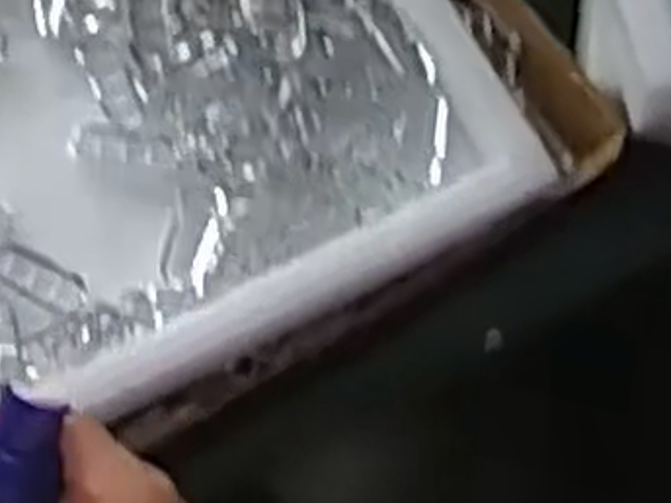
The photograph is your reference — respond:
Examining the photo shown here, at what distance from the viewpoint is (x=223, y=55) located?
0.689 meters

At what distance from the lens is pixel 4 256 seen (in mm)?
640

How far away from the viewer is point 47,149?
0.676m

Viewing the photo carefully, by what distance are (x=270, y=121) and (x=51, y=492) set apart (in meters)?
0.237

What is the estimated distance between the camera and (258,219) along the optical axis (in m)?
0.664

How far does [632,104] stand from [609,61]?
3.1 centimetres

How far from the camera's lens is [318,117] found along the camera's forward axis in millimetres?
685

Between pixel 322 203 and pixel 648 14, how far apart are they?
0.172 meters

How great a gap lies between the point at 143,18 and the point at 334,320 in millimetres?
173

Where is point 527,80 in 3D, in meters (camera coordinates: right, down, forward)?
(0.096, -0.086, 0.744)

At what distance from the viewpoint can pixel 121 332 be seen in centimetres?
62.9

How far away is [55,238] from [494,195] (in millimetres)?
202

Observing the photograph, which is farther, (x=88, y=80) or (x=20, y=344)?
(x=88, y=80)

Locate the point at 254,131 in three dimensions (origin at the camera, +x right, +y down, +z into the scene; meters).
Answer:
(-0.038, -0.056, 0.676)

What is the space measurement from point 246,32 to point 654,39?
0.187m

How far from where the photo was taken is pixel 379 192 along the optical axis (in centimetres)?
67.7

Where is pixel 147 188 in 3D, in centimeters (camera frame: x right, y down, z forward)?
(-8.7, -2.9, 67.0)

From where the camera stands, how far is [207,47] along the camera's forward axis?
0.691 meters

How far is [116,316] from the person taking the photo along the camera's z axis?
2.088ft
